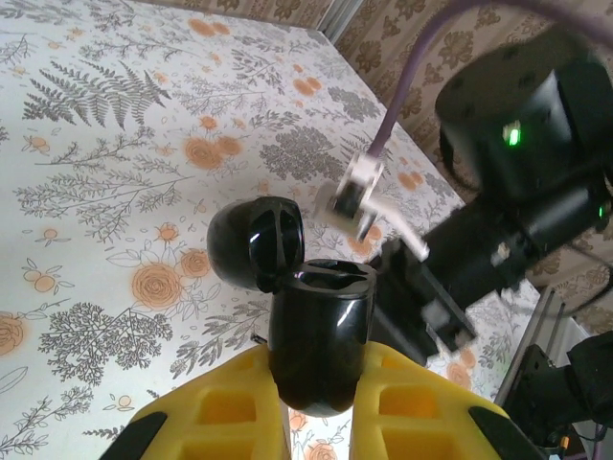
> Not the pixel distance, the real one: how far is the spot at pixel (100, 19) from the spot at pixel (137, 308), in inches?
14.9 inches.
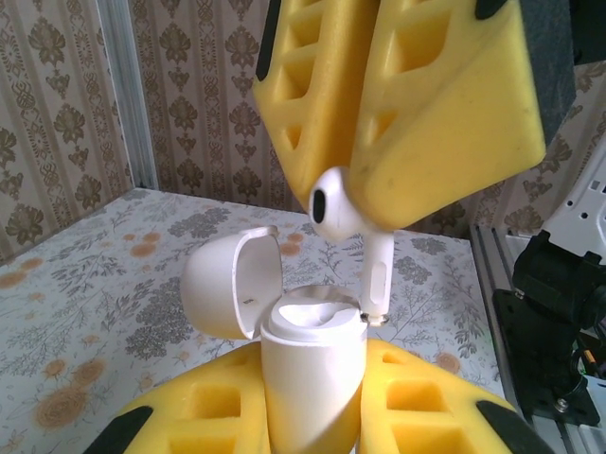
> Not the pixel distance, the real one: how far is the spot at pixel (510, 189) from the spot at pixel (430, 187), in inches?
27.6 inches.
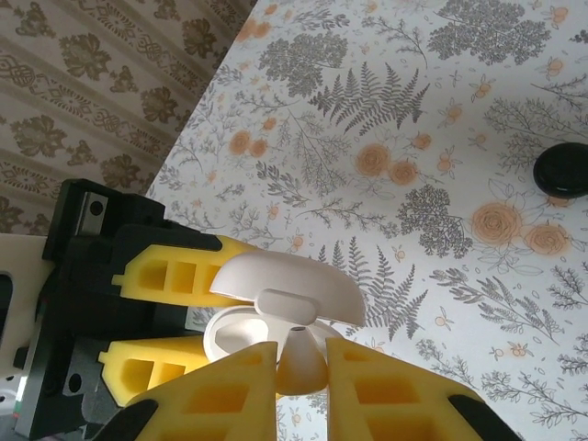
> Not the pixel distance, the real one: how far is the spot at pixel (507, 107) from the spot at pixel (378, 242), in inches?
7.3 inches.
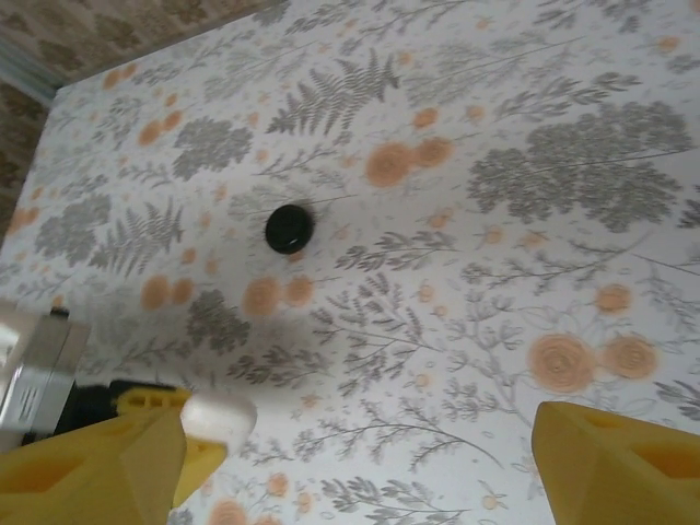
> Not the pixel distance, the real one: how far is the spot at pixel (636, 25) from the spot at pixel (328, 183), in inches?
11.3 inches.
